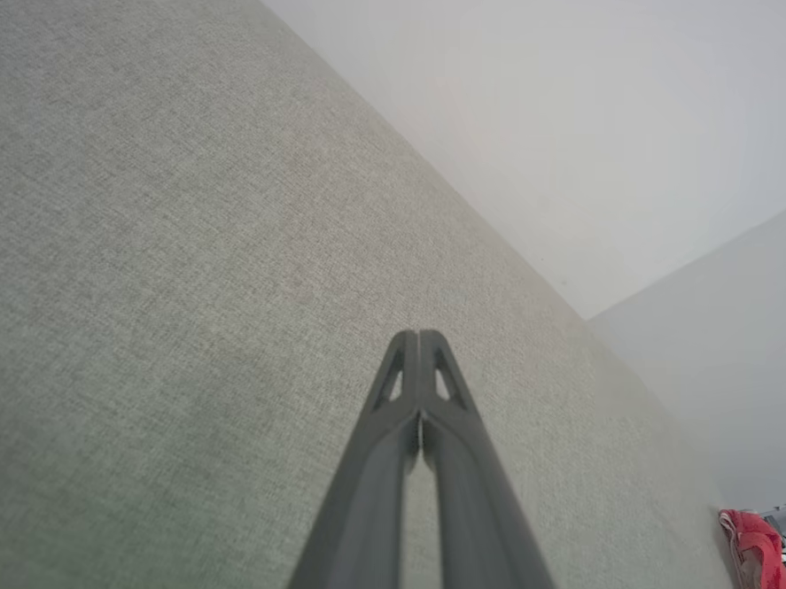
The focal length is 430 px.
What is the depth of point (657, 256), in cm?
67.3
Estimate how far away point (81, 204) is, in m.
0.160
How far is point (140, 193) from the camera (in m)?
0.180
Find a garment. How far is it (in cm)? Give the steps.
Location: (757, 553)
Opposite edges: (734, 561), (782, 550)
Size in pixels = √((782 − 734)² + (561 − 550)²) = 49 px
True size ≈ 4.7 cm
Depth = focal length × true size / size in pixels = 430 × 4.7 / 49 = 41.2 cm
